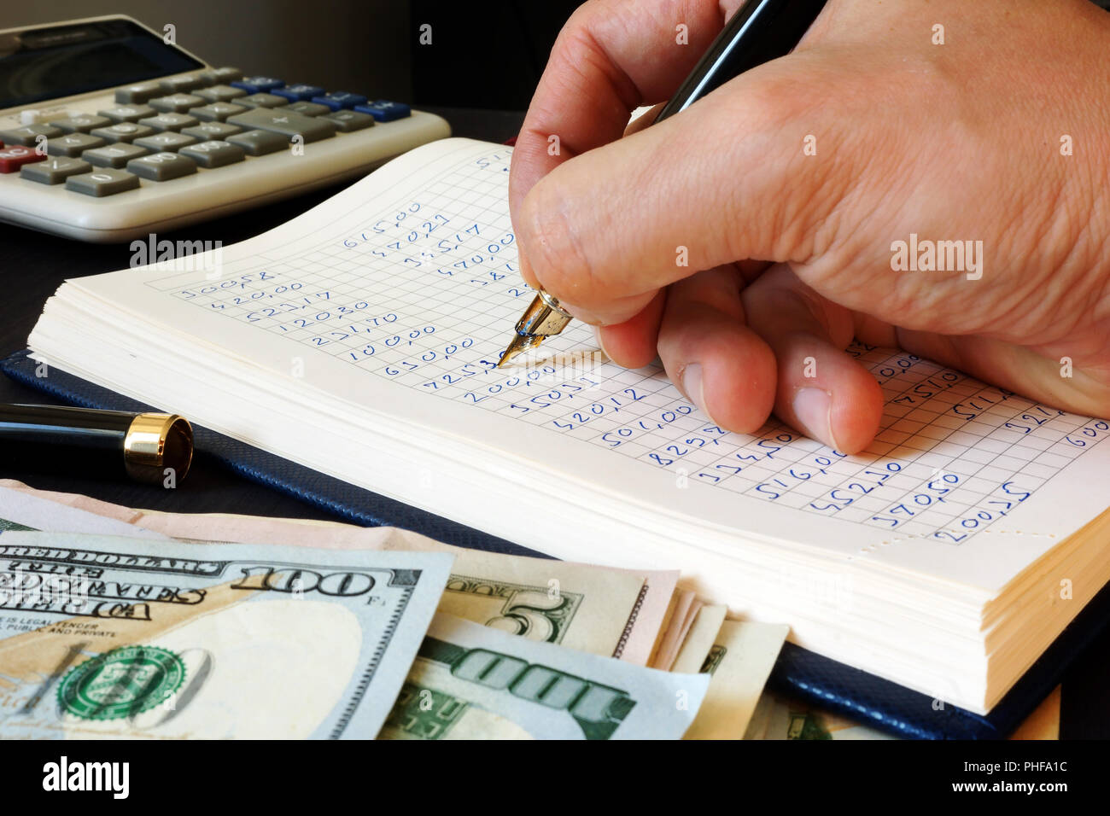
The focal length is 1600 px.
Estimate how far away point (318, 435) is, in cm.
30.7
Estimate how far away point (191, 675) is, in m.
0.238
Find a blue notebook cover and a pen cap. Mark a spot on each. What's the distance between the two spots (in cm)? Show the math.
Blue notebook cover: pixel (792, 661), depth ≈ 25.1 cm
Pen cap: pixel (158, 446), depth ≈ 29.8 cm
Offset in the image plane ≈ 11.6 cm
Depth offset = 29.8 - 25.1 = 4.7 cm
Distance = √(offset in the image plane² + depth offset²) = √(11.6² + 4.7²) = 12.5 cm
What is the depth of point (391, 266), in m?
0.392
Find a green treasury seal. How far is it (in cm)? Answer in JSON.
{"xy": [121, 683], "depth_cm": 23.7}
